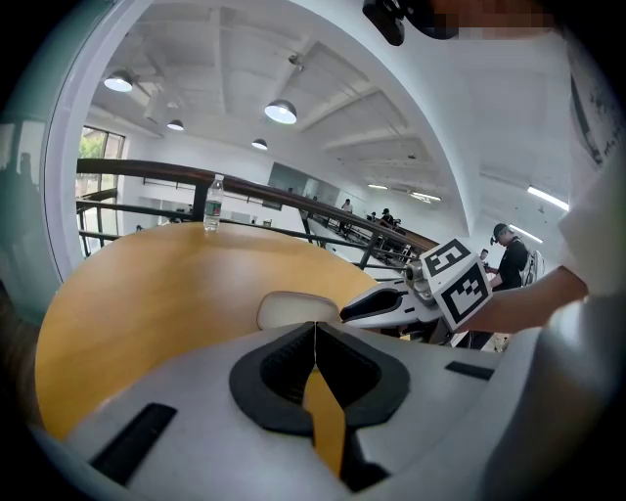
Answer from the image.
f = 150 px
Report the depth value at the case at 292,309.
25.1 centimeters
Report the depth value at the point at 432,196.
470.8 centimeters
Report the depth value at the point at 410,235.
543.7 centimeters
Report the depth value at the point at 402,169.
449.6 centimeters
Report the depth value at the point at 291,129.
470.4 centimeters
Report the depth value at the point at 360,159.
522.8 centimeters
